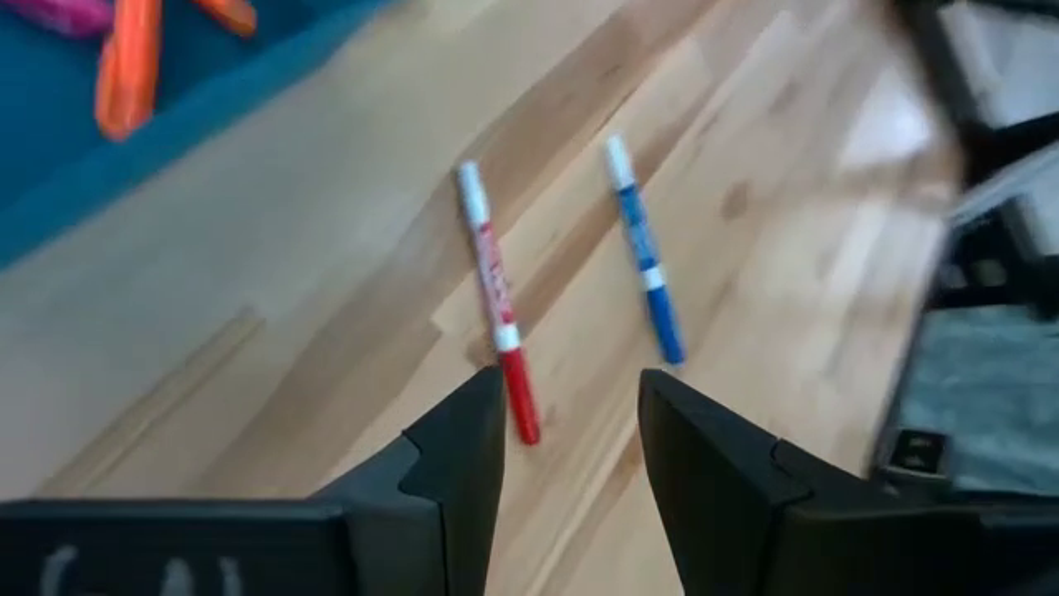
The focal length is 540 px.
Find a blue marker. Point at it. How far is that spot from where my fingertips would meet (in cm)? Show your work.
Where the fingertips would meet: pixel (582, 396), depth ≈ 11.0 cm
Blue marker: pixel (634, 214), depth ≈ 31.0 cm
Forward = object depth − fingertip depth = 31.0 − 11.0 = 20.0 cm
Right of the fingertips ≈ 4.9 cm
Down from the fingertips ≈ -7.0 cm
Distance = √(forward² + right² + down²) = √(20.0² + 4.9² + (-7.0)²) = 21.7 cm
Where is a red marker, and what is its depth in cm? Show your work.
Pixel: (475, 204)
Edge pixels: (467, 162), (530, 445)
Apparent size = √((530 − 467)² + (445 − 162)²) = 290 px
Actual size ≈ 14.0 cm
Distance from the camera = focal length × actual size ÷ apparent size = 540 × 14.0 ÷ 290 = 26.1 cm
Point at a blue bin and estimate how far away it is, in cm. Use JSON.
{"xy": [45, 148], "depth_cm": 17.3}
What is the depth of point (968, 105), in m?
0.62
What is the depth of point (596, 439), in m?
0.29
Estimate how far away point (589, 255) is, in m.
0.30
